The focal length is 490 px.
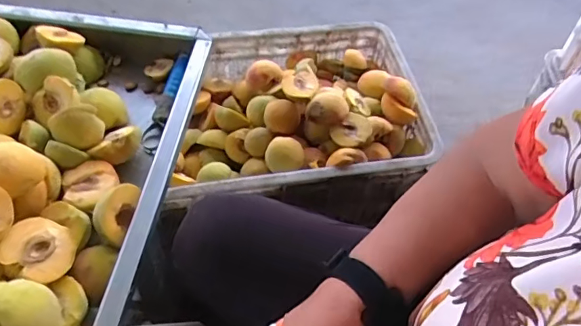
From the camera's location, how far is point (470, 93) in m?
1.158

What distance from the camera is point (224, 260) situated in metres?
0.436

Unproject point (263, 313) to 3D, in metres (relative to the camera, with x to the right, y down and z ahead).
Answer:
(-0.025, 0.136, 0.445)

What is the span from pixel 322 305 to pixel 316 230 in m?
0.113

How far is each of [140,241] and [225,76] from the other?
525mm

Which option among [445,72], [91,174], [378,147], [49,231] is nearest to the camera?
[49,231]

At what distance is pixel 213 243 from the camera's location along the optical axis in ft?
1.424

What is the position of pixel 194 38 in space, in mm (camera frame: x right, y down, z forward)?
(-124, -160, 635)

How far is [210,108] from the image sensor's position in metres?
0.850

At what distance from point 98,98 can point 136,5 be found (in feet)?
2.533

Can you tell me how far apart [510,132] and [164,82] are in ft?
1.450

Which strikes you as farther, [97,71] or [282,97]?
[282,97]

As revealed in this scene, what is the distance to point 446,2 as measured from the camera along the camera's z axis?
1.303 metres

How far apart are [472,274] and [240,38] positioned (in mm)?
656

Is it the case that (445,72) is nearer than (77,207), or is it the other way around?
(77,207)

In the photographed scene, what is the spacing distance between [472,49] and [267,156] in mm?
729

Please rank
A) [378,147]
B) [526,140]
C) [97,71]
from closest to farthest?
[526,140], [97,71], [378,147]

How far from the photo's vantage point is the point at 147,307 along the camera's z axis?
726 millimetres

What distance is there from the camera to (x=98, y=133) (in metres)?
0.551

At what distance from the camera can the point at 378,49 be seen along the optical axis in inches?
35.71

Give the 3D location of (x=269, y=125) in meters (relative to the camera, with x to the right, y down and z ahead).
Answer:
(-0.034, -0.059, 0.777)

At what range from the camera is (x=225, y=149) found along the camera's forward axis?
0.795 meters

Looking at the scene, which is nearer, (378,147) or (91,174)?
(91,174)
